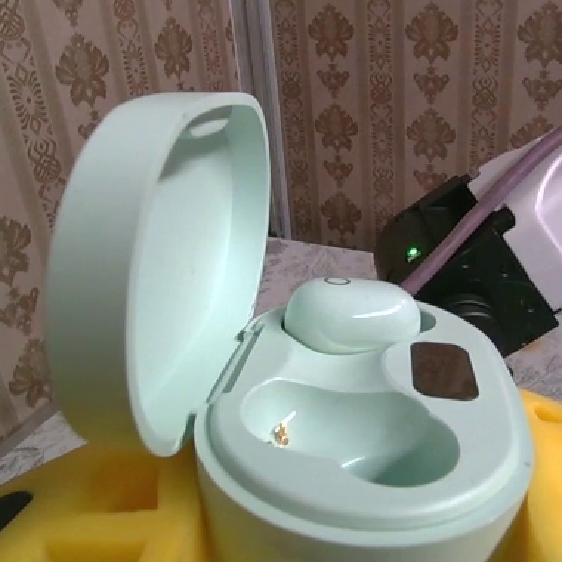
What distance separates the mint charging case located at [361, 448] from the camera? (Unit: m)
0.067 meters
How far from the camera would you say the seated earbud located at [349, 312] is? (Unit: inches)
3.2 inches
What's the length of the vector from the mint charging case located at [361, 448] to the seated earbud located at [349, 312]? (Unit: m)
0.020 meters
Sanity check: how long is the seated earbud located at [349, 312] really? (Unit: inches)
0.8 inches
